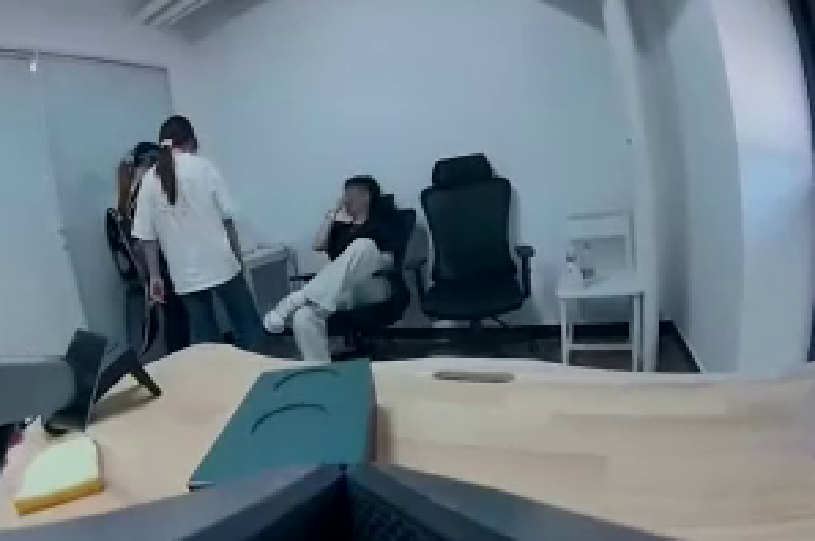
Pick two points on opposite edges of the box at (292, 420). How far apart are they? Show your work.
Real size ~ 16.0 cm
Endpoints: (220, 432), (374, 408)
Size in pixels = sqrt((374 - 220)**2 + (432 - 408)**2) = 156 px
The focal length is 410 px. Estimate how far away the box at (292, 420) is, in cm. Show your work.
Depth = focal length * real size / size in pixels = 410 * 16.0 / 156 = 42.1 cm
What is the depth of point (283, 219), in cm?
309.6
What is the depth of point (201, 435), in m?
0.535
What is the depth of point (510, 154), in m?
2.275
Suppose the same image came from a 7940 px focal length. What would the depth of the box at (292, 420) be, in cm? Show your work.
Depth = focal length * real size / size in pixels = 7940 * 16.0 / 156 = 814.4 cm
